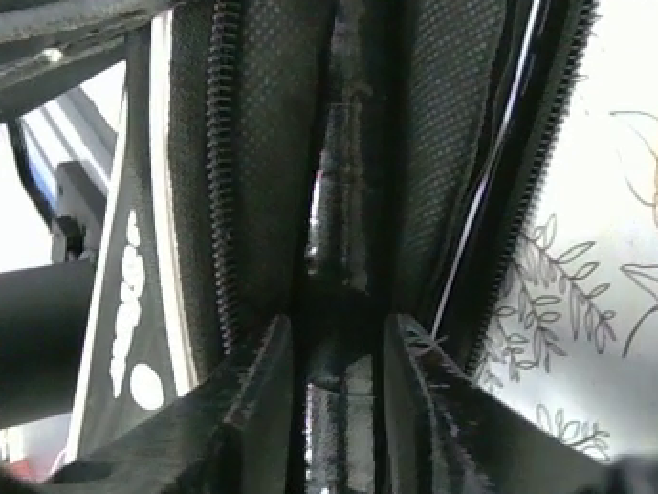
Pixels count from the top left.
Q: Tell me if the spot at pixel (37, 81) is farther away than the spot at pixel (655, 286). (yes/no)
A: Yes.
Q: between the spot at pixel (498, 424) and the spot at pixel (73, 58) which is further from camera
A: The spot at pixel (73, 58).
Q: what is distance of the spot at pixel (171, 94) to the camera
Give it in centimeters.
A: Approximately 11.7 cm.
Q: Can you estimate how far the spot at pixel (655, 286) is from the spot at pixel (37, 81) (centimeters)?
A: Approximately 11.4 cm.
